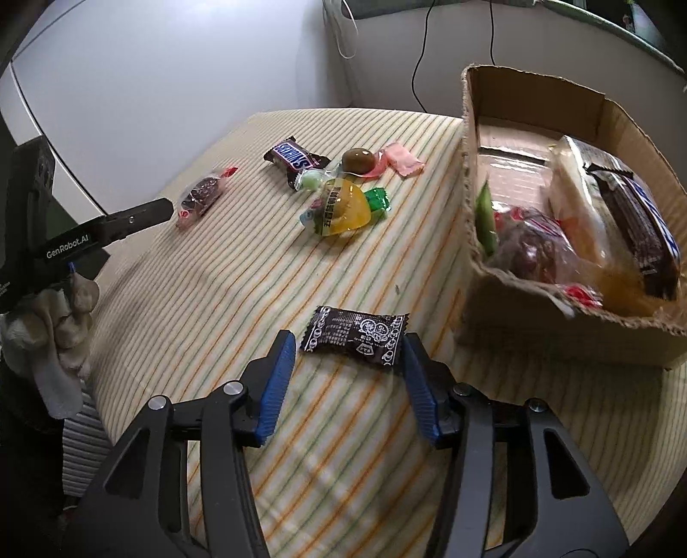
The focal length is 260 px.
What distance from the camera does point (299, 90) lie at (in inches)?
18.71

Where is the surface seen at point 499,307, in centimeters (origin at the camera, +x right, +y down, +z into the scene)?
(5.1, 1.2, 7.7)

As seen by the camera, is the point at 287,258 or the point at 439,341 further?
the point at 287,258

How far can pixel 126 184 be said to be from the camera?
0.279m

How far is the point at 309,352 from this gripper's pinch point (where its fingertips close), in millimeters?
21

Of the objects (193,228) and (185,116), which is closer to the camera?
(193,228)

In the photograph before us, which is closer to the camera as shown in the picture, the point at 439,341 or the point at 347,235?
the point at 439,341

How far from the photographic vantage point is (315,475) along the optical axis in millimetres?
94

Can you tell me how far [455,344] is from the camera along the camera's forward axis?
11.8 cm

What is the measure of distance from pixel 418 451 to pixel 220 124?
1.662 ft

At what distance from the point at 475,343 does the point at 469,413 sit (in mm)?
56

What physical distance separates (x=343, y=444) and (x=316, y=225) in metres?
0.129

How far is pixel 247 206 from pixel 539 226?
222 millimetres

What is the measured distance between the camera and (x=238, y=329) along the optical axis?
0.149 m

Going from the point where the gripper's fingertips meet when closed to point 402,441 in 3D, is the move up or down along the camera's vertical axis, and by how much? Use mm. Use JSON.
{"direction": "down", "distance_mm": 38}

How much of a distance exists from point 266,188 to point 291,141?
58 mm

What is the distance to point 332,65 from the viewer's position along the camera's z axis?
50.4 centimetres

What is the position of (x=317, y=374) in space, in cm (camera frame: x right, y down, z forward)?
(-1.4, 5.1, 12.4)

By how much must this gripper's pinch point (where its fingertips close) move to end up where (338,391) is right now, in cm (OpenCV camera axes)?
(-0.4, 2.1, -1.3)

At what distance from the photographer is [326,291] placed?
15.3cm

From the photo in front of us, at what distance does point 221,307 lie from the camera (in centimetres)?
16.2

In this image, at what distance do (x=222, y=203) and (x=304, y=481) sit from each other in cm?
24.3

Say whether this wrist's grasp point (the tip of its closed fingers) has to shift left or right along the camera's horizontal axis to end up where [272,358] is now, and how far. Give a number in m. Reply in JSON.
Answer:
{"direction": "left", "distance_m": 0.029}

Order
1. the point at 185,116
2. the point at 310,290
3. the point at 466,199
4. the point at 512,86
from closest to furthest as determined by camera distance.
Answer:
the point at 466,199 < the point at 310,290 < the point at 512,86 < the point at 185,116

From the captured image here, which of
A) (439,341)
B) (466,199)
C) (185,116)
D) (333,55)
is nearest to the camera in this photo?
(466,199)

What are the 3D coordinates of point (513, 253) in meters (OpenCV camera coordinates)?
(0.066, -0.007, 0.089)

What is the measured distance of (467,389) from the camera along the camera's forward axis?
74 millimetres
